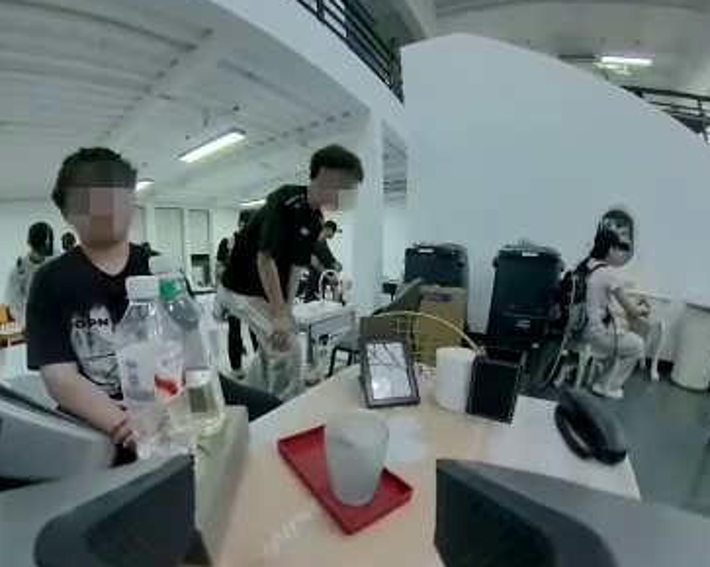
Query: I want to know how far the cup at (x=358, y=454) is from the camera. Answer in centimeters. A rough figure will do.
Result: 29 cm
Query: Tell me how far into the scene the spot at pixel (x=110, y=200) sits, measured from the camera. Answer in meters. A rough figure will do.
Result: 0.58 m
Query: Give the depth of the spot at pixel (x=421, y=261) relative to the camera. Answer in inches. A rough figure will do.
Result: 107 in
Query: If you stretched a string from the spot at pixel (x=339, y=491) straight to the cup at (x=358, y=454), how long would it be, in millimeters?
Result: 65 mm
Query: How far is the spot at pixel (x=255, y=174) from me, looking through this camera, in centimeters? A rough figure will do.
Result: 450 cm
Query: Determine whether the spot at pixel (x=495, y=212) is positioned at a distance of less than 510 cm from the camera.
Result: yes
